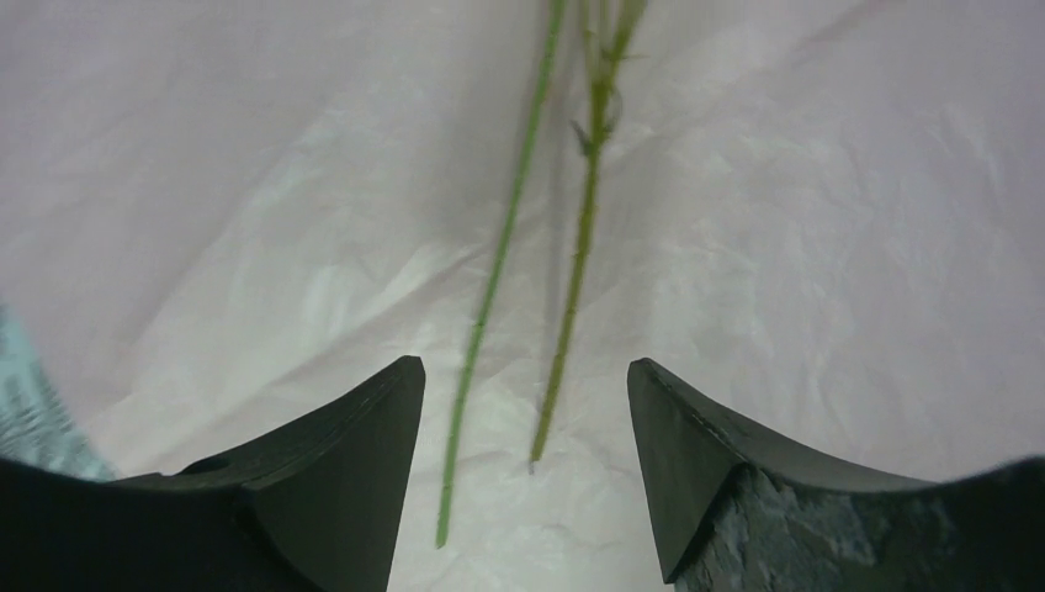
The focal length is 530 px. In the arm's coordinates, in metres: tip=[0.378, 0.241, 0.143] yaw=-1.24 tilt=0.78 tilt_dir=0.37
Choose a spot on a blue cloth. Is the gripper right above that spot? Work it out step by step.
Blue cloth: at (41, 437)
Going straight down, the gripper lands at: (538, 312)
Error right in the image ~ -0.287 m
Error up in the image ~ -0.073 m
Image right, in the arm's axes = (cos(yaw), sin(yaw)) = (cos(-1.24), sin(-1.24)) = (0.325, -0.946)
Image up, in the arm's axes = (-sin(yaw), cos(yaw)) = (0.946, 0.325)
Move = error right * image right + error up * image up = -0.287 * (0.325, -0.946) + (-0.073) * (0.946, 0.325) = (-0.162, 0.248) m
Target = tip + move = (0.378, 0.241) + (-0.162, 0.248) = (0.216, 0.489) m
Length of the move = sqrt((-0.162)**2 + 0.248**2) = 0.296 m
Lined up (within 0.02 m)? 0.296 >= 0.02, so no
